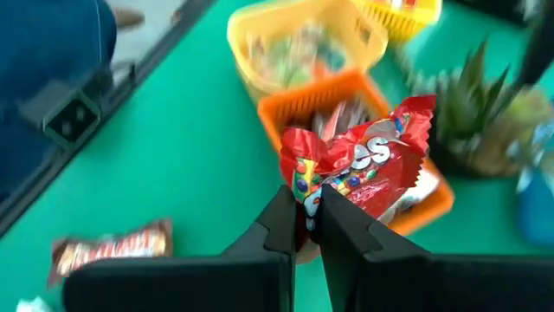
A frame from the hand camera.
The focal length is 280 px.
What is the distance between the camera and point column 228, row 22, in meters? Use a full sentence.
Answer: From the lens, point column 228, row 22 is about 0.365 metres away.
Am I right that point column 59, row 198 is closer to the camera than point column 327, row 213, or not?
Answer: No
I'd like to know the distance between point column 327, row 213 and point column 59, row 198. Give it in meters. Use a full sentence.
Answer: The distance from point column 327, row 213 to point column 59, row 198 is 0.278 metres.
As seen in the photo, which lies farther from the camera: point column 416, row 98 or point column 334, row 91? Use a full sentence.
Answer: Comparing point column 416, row 98 with point column 334, row 91, the object at greater depth is point column 334, row 91.
